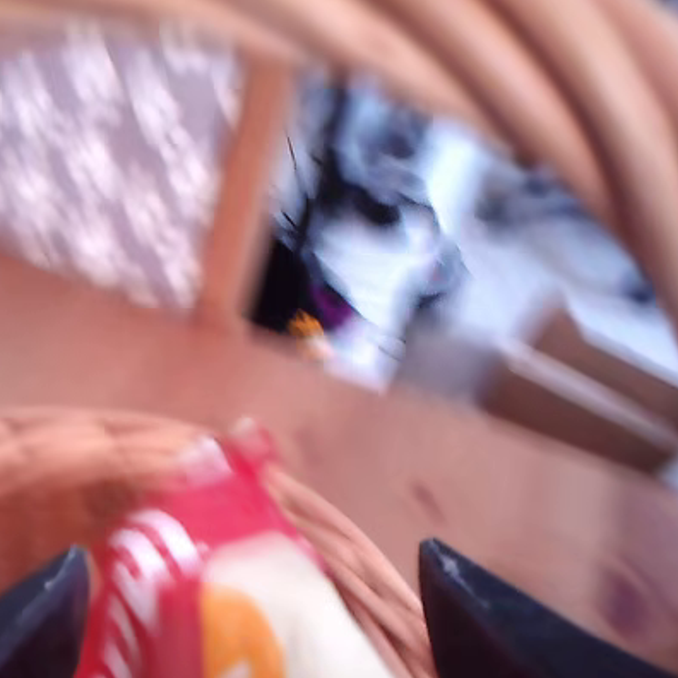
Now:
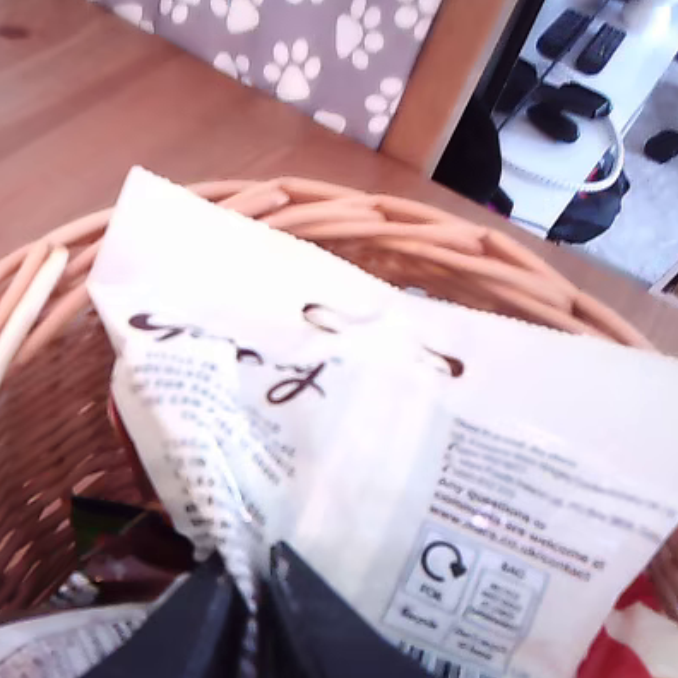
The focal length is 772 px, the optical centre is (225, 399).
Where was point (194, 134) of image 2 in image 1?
[12, 336]
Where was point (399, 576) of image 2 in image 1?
out of view
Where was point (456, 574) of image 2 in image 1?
out of view
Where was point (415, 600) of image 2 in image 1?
out of view
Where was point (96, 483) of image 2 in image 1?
out of view
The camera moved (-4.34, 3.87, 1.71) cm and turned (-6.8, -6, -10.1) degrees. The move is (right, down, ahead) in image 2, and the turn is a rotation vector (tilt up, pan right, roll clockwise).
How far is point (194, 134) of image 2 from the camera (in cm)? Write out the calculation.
Match in image 1: (12, 336)
Lens distortion: small
With the camera's turn undone = (12, 336) rotated by (6.8, 6, 10.1) degrees = (116, 216)
Shift in y = 216 − 134 = 82 px
Pixels from centre = 216 − 399 = -183 px
Depth = (focal length × move down − pixels from centre × move ahead) / shift = (772 × 3.87 − (-183) × 1.71) / 82 = (2987.64 − (-312.93)) / 82 = 3300.57 / 82 = 40.3 cm
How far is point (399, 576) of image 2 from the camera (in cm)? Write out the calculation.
Match in image 1: out of view, so can't triangulate
Depth ≈ 13.1 cm
